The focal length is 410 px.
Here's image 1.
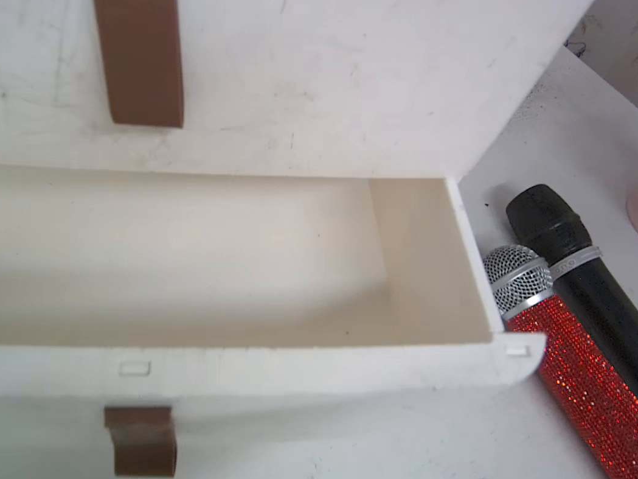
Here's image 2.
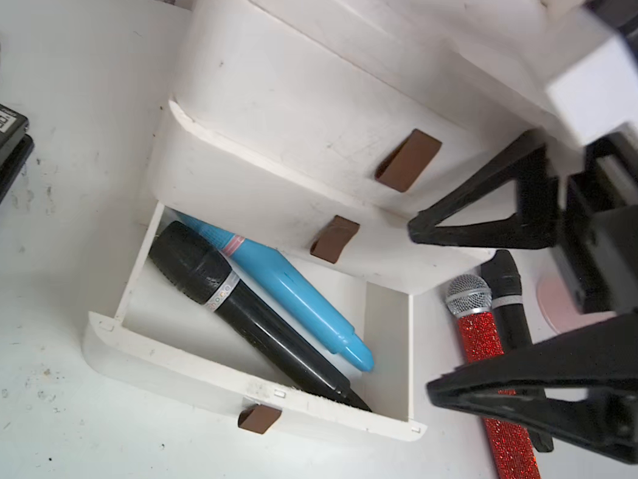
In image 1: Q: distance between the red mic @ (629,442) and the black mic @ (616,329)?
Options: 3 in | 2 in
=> 3 in
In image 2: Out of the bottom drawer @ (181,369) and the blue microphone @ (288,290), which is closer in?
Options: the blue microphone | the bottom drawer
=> the bottom drawer
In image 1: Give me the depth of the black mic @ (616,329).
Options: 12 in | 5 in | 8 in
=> 12 in
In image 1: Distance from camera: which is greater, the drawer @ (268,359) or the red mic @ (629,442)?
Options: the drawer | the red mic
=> the red mic
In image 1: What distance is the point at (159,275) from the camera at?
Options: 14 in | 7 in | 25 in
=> 7 in
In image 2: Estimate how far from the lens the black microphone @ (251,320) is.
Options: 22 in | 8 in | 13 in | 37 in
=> 13 in
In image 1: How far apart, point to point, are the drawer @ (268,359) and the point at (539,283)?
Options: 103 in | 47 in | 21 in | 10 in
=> 10 in
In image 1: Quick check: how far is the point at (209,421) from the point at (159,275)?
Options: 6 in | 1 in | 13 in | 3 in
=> 3 in
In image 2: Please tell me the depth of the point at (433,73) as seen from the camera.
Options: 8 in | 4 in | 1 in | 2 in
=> 8 in
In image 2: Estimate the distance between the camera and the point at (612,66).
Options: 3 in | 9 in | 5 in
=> 5 in
